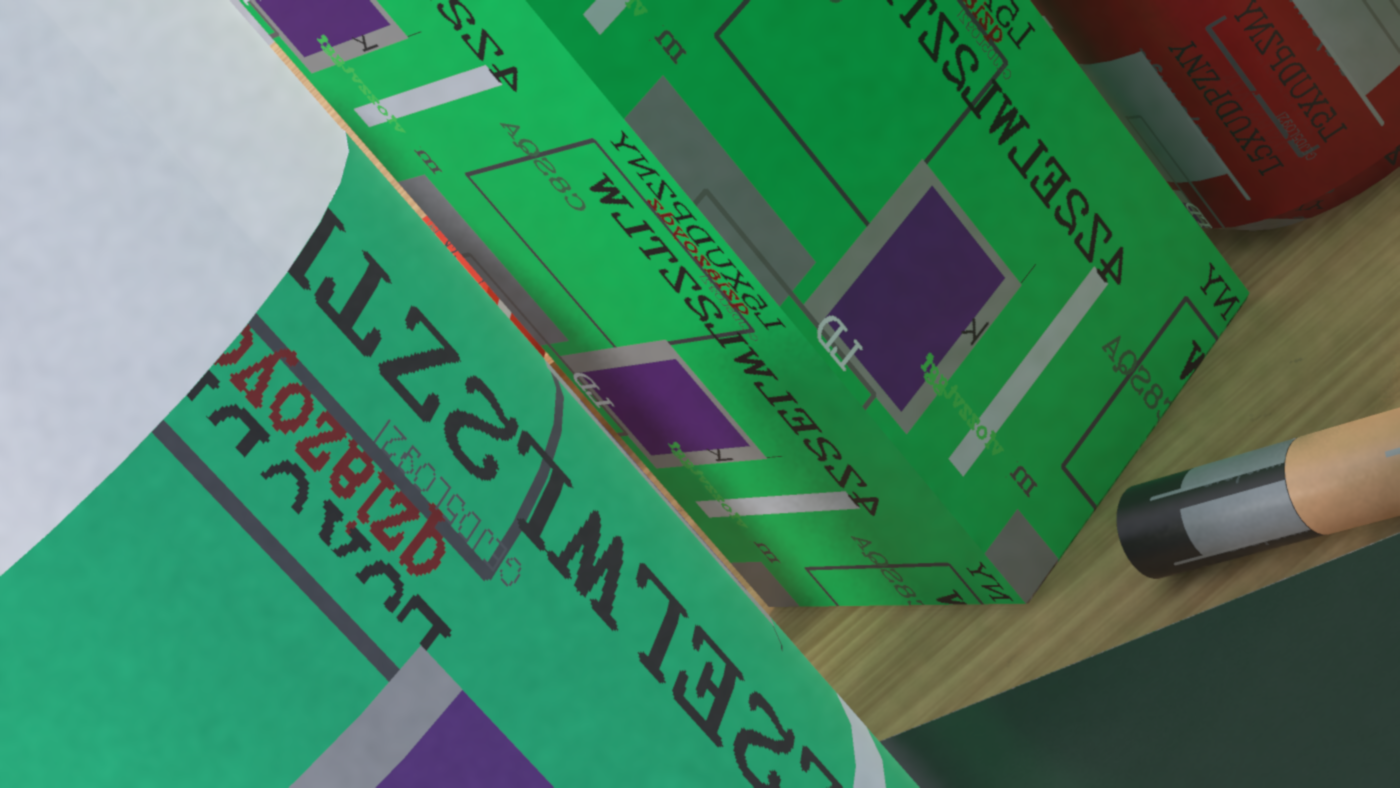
Between the spot at pixel (x=468, y=162) and the spot at pixel (x=300, y=463), the object deeper in the scene is the spot at pixel (x=468, y=162).
The distance from the camera to the spot at pixel (x=914, y=729) comes out to 430 millimeters.
When the spot at pixel (x=842, y=501) and the spot at pixel (x=1333, y=618) are compared by camera distance, the farther is the spot at pixel (x=842, y=501).
In camera coordinates, the spot at pixel (x=941, y=585) has a depth of 466 millimeters.
The distance between the lens and the spot at pixel (x=1366, y=136) is 476 millimeters.
From the spot at pixel (x=468, y=162) to the spot at pixel (x=914, y=729) it is 112 millimeters.
